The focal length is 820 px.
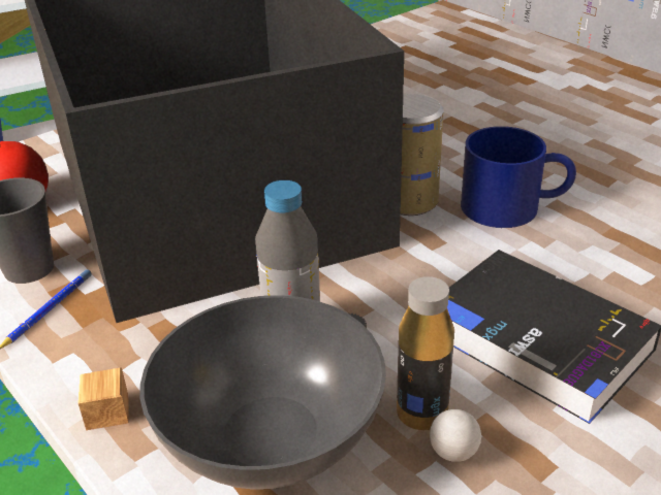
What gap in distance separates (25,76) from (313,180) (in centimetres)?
126.6

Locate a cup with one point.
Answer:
(18,230)

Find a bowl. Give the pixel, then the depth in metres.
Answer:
(263, 390), 0.696 metres

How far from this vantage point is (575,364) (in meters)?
0.675

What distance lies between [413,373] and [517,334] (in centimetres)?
12.9

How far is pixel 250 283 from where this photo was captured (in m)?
0.819

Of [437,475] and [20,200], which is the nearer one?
[437,475]

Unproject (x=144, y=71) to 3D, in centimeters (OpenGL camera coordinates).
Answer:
(-24.2, 22.9, -107.0)

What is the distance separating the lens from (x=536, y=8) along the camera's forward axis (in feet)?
4.411

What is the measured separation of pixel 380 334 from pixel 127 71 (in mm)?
532

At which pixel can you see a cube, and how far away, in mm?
(103, 398), 657 mm

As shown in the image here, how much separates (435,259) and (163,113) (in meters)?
0.323

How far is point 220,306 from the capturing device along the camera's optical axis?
0.688 metres

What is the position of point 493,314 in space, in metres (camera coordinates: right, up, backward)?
(0.146, -0.060, -0.731)

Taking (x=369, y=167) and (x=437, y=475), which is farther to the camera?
(x=369, y=167)

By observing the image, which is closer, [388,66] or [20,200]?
[388,66]

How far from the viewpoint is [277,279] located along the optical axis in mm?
694

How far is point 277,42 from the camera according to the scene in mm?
1074

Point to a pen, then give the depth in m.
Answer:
(44,308), 0.792 m

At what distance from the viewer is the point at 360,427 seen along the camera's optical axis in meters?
0.575

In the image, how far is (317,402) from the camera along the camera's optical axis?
68.2cm
